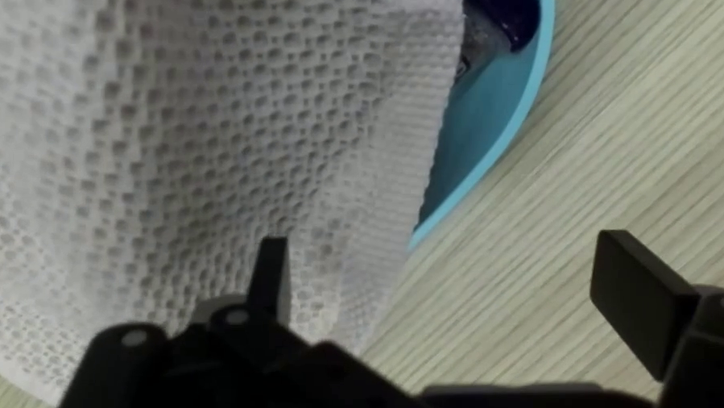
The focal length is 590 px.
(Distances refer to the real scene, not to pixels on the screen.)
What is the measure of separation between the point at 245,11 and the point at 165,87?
0.030m

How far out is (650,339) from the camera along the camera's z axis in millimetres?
139

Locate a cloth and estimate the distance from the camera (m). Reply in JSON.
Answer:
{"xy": [254, 111], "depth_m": 0.144}

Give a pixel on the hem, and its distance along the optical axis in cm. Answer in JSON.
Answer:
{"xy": [406, 126], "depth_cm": 16.1}

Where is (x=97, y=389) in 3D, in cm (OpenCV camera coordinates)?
(-4.2, 2.9, 9.2)

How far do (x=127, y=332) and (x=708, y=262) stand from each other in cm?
21.7

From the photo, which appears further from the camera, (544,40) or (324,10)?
(544,40)

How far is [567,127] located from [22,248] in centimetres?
18.1

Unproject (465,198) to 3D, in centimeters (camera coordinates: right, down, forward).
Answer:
(3.7, -0.2, 21.6)

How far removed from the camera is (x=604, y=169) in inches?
8.51

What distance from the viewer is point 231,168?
5.73 inches

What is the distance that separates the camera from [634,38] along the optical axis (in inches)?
7.87

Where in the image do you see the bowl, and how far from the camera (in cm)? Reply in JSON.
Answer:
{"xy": [487, 106], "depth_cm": 18.3}

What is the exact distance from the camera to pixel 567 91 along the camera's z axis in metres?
0.204

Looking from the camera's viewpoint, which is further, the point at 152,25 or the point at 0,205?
the point at 0,205

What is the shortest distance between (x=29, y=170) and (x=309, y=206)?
73 mm

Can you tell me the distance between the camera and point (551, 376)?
0.248 m

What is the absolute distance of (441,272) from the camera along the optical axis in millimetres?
226

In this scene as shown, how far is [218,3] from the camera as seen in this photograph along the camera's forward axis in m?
0.129
